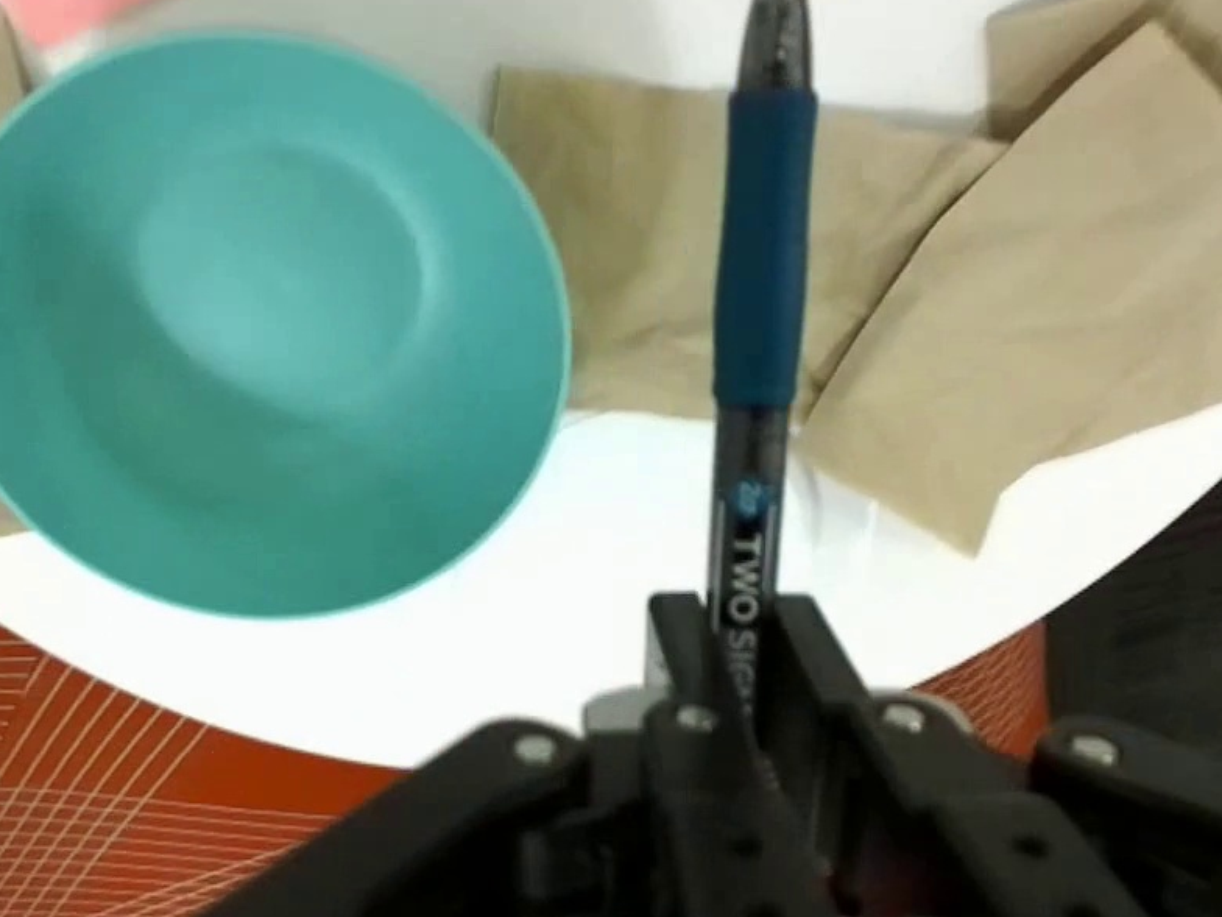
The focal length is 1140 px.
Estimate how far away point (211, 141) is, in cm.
33.3
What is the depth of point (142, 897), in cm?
88.0
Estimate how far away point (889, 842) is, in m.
0.115
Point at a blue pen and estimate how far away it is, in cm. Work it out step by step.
Position in the image: (772, 106)
Endpoints: (715, 347), (799, 352)
Size in pixels = sqrt((799 - 715)**2 + (352 - 347)**2) = 84 px
Physical size ~ 1.1 cm
Depth = focal length * physical size / size in pixels = 1140 * 1.1 / 84 = 14.9 cm
